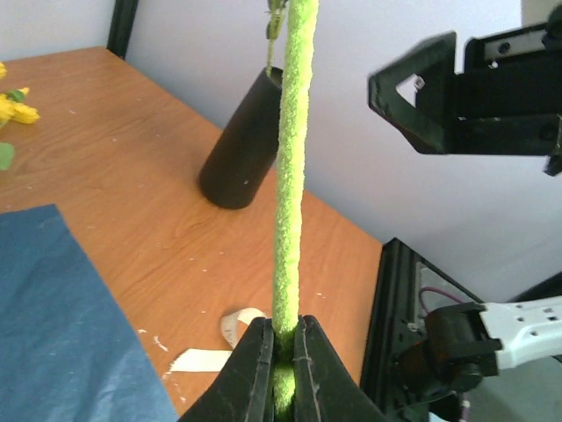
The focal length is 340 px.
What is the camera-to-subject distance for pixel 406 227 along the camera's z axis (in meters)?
0.728

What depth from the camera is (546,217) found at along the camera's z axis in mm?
626

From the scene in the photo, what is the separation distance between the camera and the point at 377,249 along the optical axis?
0.690m

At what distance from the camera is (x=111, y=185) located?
471mm

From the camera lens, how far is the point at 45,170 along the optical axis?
436mm

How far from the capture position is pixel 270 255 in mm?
533

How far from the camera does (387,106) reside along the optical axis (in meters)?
0.163

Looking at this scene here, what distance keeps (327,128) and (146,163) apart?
1.141ft

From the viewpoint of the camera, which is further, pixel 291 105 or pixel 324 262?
pixel 324 262

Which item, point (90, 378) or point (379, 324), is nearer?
point (90, 378)

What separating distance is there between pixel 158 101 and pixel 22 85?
0.214 meters

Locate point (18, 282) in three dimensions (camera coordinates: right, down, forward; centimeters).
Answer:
(-25.5, 6.9, 33.4)

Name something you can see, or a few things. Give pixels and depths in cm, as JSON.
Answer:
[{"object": "dark vase", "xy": [246, 141], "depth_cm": 47.1}]

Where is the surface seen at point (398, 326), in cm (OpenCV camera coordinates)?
(19.3, 18.4, 55.0)

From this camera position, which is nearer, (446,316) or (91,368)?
(91,368)

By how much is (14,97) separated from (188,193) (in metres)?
0.259

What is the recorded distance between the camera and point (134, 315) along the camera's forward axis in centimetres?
37.2

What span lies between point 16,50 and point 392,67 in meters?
0.636
